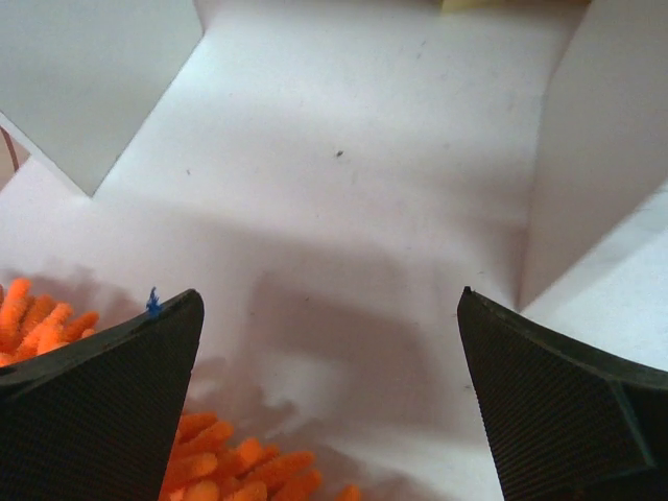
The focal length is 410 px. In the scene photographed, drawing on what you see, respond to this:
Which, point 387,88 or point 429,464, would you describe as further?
point 387,88

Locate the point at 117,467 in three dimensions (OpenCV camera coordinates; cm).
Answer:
(-4.9, 4.9, 9.1)

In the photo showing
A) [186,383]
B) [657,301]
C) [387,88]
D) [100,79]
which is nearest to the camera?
[186,383]

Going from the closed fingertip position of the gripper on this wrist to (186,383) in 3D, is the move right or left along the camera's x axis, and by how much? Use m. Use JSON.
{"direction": "left", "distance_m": 0.046}

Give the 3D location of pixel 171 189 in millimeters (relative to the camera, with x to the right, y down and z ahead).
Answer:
(-92, -34, 230)

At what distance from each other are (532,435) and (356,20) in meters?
0.287

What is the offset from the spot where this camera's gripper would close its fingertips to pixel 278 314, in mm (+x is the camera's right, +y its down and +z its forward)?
(-25, 13, 44)

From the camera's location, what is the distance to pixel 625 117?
0.429 feet

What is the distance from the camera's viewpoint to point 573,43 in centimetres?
21.7

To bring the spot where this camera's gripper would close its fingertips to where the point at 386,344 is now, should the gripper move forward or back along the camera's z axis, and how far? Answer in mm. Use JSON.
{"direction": "forward", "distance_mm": 36}

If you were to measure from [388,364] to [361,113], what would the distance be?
15.1cm

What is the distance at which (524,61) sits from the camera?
264 mm

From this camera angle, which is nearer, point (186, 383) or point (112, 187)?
point (186, 383)

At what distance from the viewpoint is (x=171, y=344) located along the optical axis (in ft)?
0.395

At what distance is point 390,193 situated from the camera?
22.2cm

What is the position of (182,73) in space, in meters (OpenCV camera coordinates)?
(-0.102, -0.119, 0.274)

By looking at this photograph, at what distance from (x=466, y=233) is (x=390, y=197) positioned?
0.142ft

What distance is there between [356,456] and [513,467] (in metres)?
0.076

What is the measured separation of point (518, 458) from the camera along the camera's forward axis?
101 mm

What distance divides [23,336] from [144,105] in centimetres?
15.3

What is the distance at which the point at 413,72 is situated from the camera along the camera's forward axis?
0.264 metres

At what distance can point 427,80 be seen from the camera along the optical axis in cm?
26.0

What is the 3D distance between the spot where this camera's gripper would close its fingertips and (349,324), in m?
0.045

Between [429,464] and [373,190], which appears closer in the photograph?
[429,464]

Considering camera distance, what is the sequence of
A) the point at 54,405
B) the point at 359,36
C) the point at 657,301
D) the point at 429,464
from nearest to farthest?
1. the point at 54,405
2. the point at 429,464
3. the point at 657,301
4. the point at 359,36

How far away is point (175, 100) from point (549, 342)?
0.255 meters

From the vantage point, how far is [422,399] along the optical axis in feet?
0.569
